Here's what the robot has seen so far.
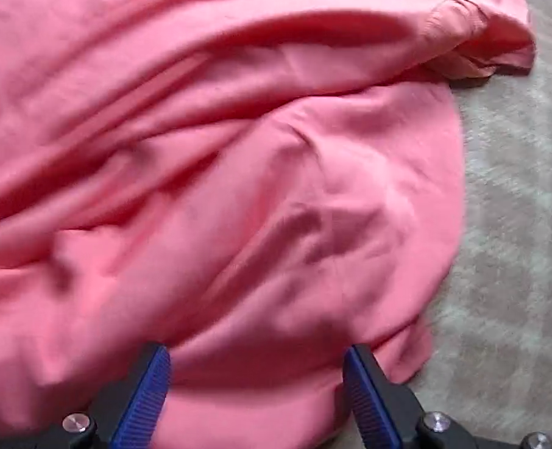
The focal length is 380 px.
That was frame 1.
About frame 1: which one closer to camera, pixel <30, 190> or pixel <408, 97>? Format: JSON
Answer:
{"estimate": "pixel <30, 190>"}
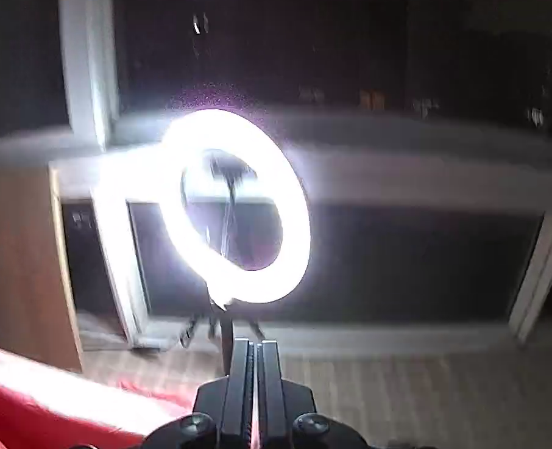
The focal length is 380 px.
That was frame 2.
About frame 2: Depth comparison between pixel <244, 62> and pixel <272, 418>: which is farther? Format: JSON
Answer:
{"estimate": "pixel <244, 62>"}
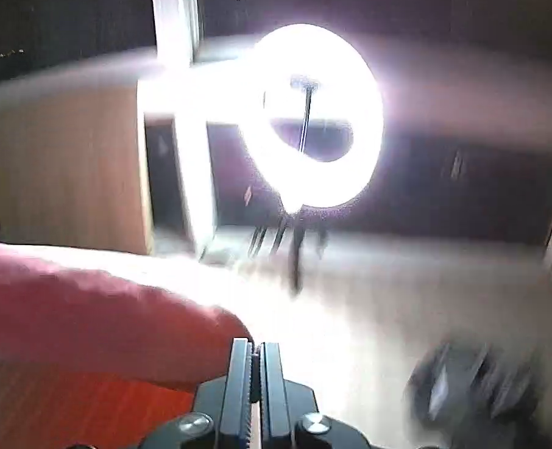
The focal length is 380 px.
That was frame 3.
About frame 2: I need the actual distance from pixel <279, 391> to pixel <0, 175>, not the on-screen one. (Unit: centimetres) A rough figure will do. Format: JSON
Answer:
{"estimate_cm": 71}
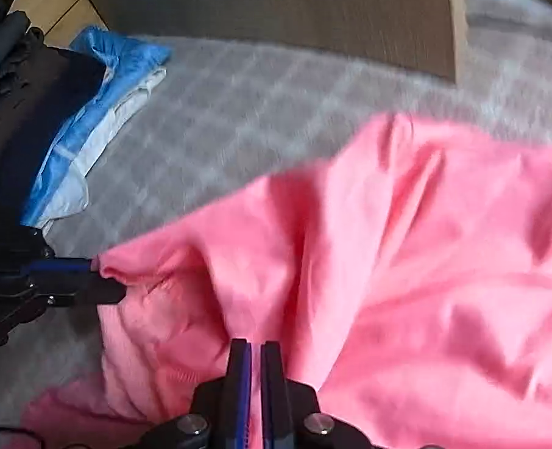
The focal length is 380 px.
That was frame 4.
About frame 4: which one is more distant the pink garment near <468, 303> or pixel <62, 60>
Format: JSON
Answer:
{"estimate": "pixel <62, 60>"}
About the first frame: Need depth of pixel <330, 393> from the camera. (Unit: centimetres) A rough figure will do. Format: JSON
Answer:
{"estimate_cm": 12}
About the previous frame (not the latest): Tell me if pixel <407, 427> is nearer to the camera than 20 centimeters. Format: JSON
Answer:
{"estimate": false}
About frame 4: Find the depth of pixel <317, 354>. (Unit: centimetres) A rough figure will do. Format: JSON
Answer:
{"estimate_cm": 14}
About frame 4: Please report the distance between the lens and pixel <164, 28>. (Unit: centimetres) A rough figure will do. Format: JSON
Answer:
{"estimate_cm": 39}
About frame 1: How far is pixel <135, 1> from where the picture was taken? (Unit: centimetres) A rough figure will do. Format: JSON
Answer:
{"estimate_cm": 14}
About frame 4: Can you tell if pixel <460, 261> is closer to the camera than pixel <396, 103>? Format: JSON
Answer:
{"estimate": true}
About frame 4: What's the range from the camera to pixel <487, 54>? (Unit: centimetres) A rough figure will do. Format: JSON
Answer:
{"estimate_cm": 21}
